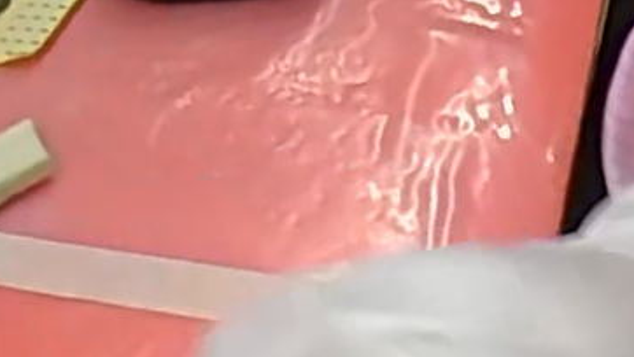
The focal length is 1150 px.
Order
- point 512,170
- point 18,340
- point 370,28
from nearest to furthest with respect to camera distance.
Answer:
1. point 18,340
2. point 512,170
3. point 370,28

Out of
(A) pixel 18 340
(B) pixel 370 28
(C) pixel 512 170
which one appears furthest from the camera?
(B) pixel 370 28

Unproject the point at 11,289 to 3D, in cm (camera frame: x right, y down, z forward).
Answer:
(-9.1, 3.3, 34.3)

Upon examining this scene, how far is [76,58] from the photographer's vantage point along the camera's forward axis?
40.4 cm

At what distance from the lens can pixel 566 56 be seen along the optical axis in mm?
400

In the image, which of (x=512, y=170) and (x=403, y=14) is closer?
(x=512, y=170)

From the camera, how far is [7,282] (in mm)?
344

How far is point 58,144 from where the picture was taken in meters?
0.37

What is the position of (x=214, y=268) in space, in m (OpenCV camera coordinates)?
(-0.030, 0.027, 0.341)

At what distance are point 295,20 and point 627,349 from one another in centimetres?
28.5

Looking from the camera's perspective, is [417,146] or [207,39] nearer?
[417,146]

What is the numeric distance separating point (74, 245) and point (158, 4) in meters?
0.11

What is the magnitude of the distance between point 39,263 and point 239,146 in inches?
2.91

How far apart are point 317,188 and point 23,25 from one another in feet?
0.45

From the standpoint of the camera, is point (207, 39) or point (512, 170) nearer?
point (512, 170)

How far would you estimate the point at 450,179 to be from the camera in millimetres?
361

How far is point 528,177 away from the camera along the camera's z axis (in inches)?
14.35

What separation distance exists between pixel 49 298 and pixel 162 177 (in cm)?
5.3

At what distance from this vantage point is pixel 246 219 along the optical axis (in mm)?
353

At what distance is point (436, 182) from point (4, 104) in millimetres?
149

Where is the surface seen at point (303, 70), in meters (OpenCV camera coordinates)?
(-0.005, -0.037, 0.396)

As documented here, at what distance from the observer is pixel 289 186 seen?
14.25 inches

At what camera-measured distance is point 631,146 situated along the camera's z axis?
0.30 metres
